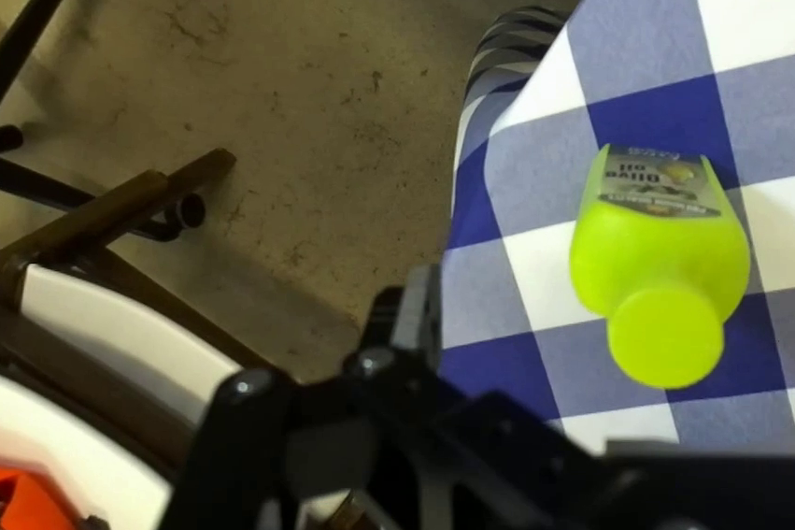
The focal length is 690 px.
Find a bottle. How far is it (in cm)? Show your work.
Pixel: (660, 250)
Opposite edges: (570, 245), (745, 288)
Size in pixels = √((745 − 570)² + (288 − 245)²) = 180 px
Physical size ≈ 3.9 cm
Distance from the camera = focal length × physical size ÷ size in pixels = 690 × 3.9 ÷ 180 = 14.9 cm
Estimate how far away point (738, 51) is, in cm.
22.0
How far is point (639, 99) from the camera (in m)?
0.231
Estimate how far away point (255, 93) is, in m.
1.113
